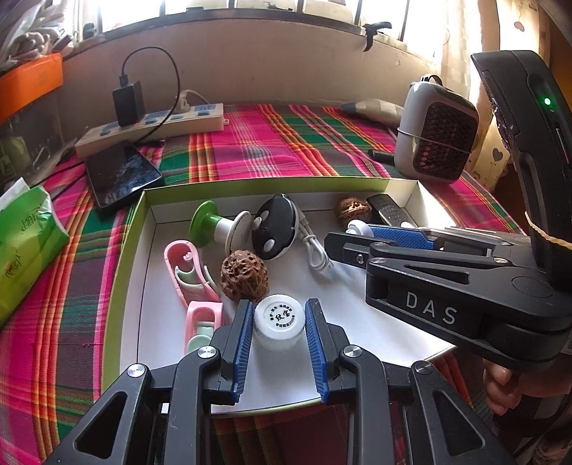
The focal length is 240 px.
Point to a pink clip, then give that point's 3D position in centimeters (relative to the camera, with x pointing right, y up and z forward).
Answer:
[186, 269], at (-6.0, -2.2, 13.3)

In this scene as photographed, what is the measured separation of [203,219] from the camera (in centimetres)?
14.5

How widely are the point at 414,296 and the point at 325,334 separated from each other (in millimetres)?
39

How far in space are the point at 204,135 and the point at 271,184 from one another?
19.6 cm

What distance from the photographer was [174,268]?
132mm

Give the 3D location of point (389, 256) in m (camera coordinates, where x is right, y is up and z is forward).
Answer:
(0.045, -0.010, 0.096)

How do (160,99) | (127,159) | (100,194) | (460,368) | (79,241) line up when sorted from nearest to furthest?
(460,368) → (79,241) → (100,194) → (127,159) → (160,99)

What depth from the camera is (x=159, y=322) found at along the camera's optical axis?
0.391 feet

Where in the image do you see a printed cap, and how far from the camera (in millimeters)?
[279,320], 109 millimeters

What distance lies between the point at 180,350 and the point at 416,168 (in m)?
0.307

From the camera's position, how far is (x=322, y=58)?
16.42 inches

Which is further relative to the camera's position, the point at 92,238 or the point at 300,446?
the point at 92,238

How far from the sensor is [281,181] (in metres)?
0.174

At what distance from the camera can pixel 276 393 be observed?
0.102m

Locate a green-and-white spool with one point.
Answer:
(217, 223)

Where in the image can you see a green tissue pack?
(13,254)

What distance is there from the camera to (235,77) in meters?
0.407

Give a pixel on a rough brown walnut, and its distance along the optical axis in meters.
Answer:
(245, 277), 0.120 meters

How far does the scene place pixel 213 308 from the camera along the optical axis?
0.111 meters

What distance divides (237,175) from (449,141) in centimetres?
26.1

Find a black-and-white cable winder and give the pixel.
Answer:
(277, 227)

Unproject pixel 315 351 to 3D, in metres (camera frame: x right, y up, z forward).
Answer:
(0.012, -0.046, 0.084)
